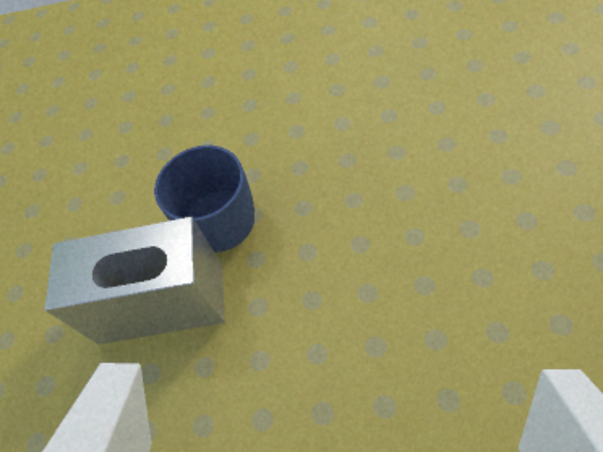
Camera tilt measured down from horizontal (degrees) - 58°
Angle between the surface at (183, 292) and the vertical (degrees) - 2°
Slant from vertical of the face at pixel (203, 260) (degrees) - 0°
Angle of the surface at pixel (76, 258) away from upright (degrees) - 90°
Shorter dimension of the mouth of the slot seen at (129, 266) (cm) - 2 cm
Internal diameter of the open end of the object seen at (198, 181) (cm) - 4 cm
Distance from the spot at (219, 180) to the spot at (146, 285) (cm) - 9 cm
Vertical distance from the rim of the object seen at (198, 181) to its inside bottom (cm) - 4 cm
